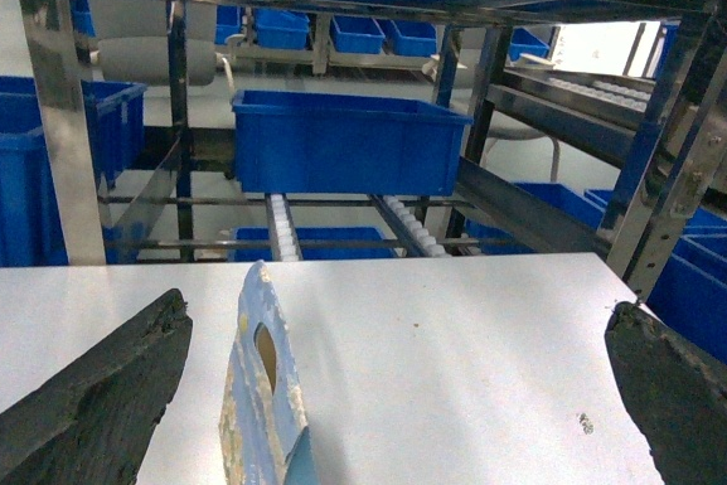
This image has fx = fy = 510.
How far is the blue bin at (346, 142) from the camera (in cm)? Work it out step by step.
Actual span ≈ 44.9 cm
Endpoints: (236, 141), (461, 145)
Span in the image = √((461 - 236)² + (145 - 141)²) = 225 px
Depth = focal length × actual span / span in the image = 510 × 44.9 / 225 = 101.8 cm
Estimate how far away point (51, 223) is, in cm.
60.7
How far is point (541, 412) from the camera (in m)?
0.435
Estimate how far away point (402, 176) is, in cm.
103.9
